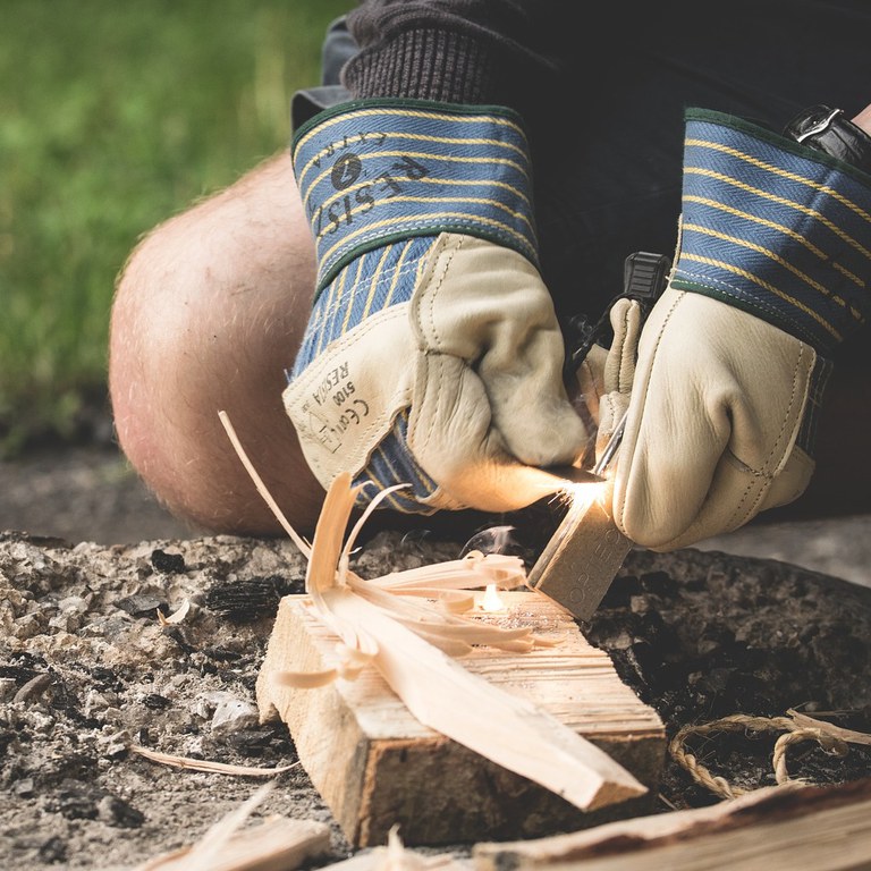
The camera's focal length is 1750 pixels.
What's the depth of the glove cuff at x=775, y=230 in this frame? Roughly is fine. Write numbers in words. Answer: thirty-six inches
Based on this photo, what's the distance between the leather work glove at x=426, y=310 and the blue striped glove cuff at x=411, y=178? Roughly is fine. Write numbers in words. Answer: four inches
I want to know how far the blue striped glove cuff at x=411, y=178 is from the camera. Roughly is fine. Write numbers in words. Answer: thirty-nine inches
